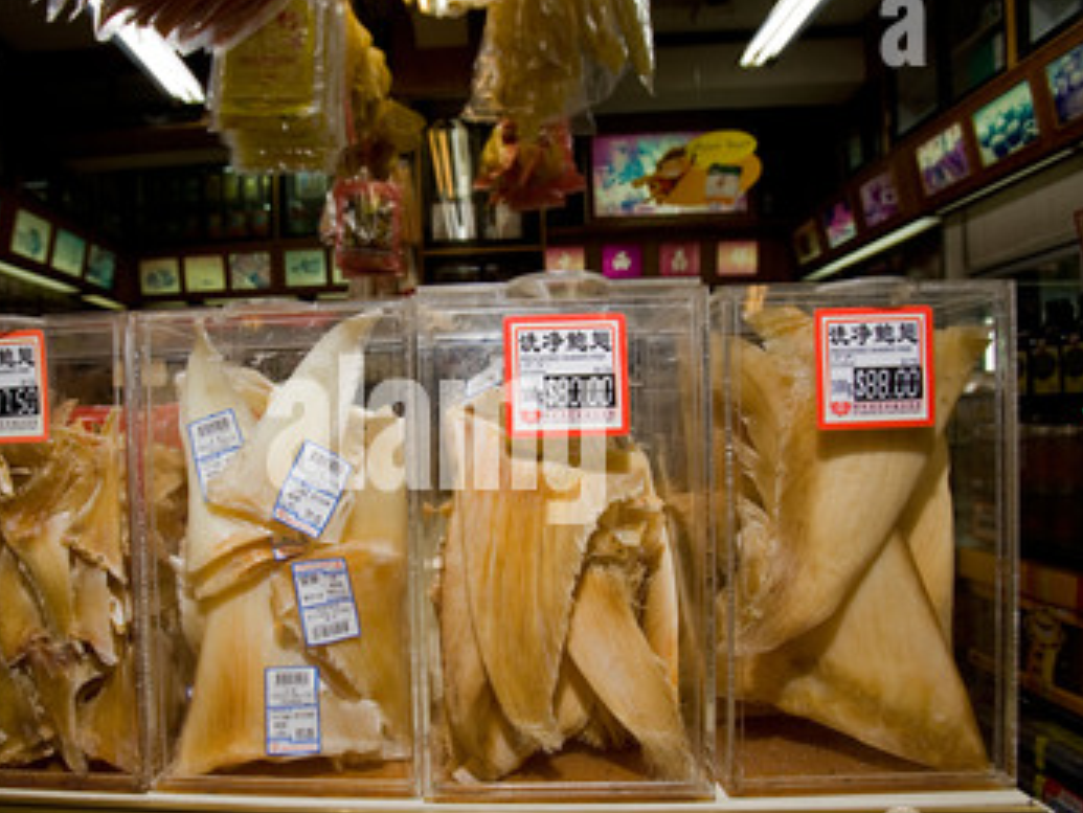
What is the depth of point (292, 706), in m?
0.796
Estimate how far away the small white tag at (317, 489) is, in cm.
80.2
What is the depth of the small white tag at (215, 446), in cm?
84.0
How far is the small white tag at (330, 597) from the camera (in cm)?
79.6
